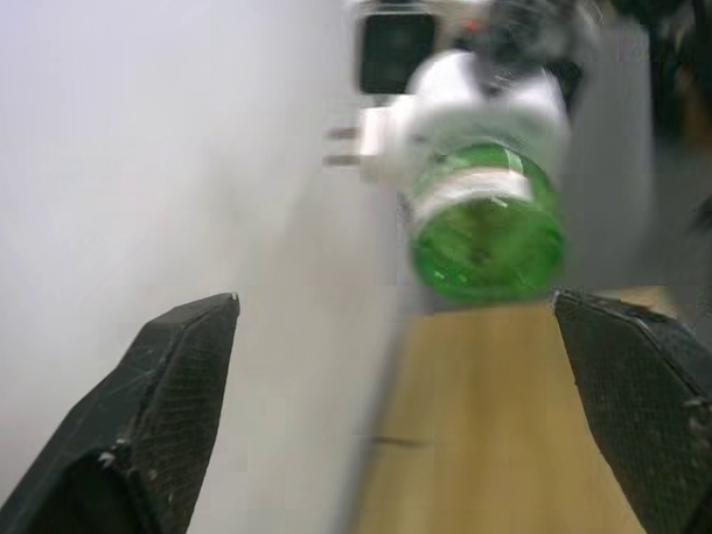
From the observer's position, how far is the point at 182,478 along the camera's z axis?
7.0 centimetres

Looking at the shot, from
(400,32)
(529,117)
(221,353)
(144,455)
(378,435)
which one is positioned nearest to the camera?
(144,455)

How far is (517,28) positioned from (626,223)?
759 millimetres

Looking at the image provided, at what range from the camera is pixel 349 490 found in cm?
38.9

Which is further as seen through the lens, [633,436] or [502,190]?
[502,190]

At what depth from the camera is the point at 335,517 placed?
0.358m

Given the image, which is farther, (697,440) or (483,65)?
(483,65)

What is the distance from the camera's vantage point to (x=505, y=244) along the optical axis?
13.1 centimetres

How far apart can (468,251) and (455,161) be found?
0.027m

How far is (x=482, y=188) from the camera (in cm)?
12.5

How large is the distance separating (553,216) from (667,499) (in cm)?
7.9

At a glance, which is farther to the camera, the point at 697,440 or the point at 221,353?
the point at 221,353

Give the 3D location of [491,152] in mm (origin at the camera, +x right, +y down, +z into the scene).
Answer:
(40, -34, 136)

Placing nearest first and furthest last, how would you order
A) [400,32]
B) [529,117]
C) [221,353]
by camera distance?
[221,353], [529,117], [400,32]

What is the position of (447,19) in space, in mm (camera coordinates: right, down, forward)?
(46, -124, 228)

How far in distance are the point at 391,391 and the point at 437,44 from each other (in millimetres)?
370

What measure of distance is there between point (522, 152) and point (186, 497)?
12.6cm

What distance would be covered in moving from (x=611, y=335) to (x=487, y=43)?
10.9 cm

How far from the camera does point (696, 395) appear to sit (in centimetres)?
6.1

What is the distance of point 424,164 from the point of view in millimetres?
147

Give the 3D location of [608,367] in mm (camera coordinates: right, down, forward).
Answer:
(45, 18, 81)

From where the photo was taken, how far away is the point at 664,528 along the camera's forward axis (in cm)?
6.7

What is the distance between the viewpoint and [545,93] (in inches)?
5.63
